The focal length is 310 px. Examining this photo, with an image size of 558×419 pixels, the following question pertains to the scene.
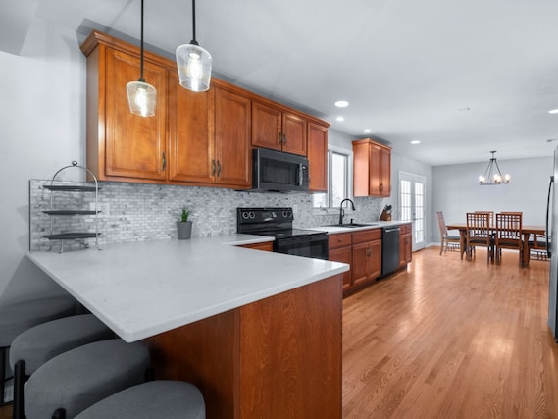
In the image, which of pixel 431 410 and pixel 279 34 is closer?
pixel 431 410

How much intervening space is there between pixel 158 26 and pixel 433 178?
8.48 meters

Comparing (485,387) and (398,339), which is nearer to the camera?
(485,387)

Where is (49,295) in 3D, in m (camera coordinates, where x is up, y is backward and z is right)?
(-0.56, -2.02, -1.48)

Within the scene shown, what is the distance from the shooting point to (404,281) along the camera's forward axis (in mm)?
4498

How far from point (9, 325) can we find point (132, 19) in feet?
6.25

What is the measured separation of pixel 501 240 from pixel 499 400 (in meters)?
4.99

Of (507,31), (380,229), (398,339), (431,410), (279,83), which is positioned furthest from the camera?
(380,229)

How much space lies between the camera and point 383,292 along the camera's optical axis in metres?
3.89

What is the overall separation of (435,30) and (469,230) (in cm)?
519

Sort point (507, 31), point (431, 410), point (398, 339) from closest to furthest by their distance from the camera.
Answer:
point (431, 410) < point (507, 31) < point (398, 339)

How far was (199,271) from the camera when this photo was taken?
131cm

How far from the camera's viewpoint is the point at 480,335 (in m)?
2.59

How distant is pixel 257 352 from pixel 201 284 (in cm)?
30

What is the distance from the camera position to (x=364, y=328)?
2789 mm

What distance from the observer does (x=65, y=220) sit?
210cm

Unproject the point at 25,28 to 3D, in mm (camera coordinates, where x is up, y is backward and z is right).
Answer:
(966, -1677, -1352)

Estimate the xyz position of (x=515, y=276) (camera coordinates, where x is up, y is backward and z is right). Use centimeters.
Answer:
(-105, -468, 371)

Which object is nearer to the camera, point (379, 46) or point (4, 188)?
point (4, 188)

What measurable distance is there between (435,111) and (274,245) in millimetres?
2734

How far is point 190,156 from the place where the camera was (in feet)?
8.13

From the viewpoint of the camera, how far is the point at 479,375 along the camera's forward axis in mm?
1987

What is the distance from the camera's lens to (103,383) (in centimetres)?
103
